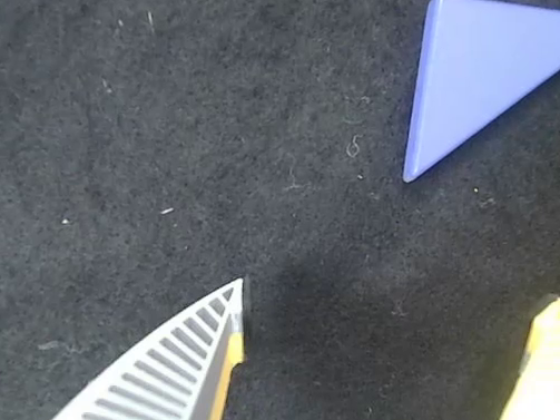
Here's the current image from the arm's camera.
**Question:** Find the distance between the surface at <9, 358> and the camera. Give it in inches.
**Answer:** Estimated at 5.4 inches.

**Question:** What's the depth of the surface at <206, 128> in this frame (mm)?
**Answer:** Around 137 millimetres.

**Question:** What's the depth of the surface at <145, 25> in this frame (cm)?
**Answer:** The camera is 13.7 centimetres from the surface at <145, 25>.

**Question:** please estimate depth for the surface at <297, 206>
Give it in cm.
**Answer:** It's about 13.8 centimetres away.

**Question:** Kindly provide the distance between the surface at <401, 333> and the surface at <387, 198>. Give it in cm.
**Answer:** I'd say 3.7 centimetres.

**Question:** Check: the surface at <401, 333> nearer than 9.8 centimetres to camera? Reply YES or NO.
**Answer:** NO.

